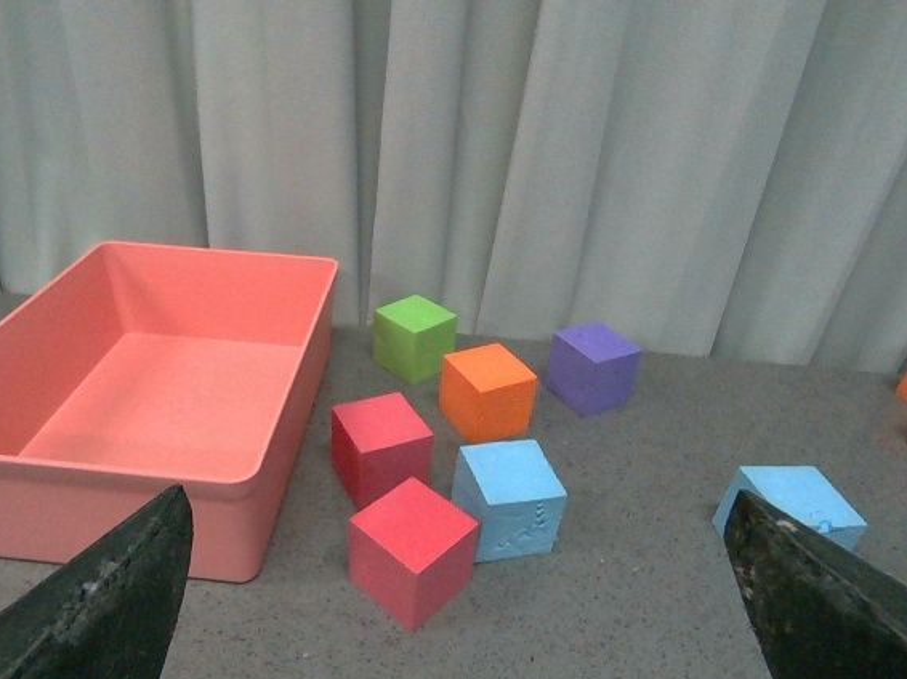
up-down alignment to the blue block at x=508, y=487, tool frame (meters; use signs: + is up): -0.202
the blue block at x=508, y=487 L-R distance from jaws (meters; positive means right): 0.069
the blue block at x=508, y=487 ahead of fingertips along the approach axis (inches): 10.5
